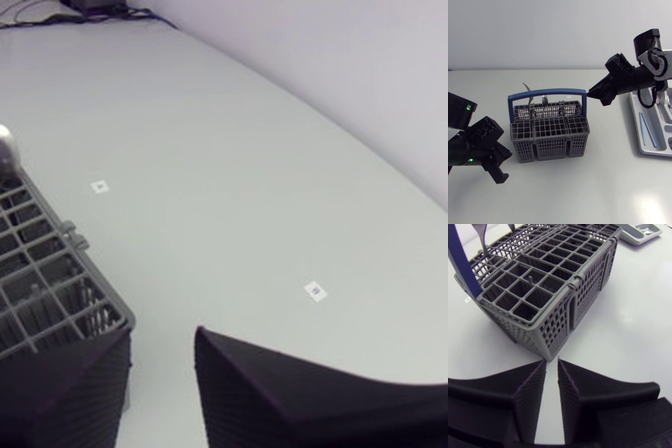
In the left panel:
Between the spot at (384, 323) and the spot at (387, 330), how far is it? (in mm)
Estimated: 7 mm.
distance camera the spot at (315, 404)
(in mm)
I'd say 48 mm.
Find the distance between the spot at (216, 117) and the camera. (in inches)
Approximately 20.8 in.
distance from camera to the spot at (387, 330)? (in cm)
31.5 cm, roughly.
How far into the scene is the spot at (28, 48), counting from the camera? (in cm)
That's 66.4 cm.
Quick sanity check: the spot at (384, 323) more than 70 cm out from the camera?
No.
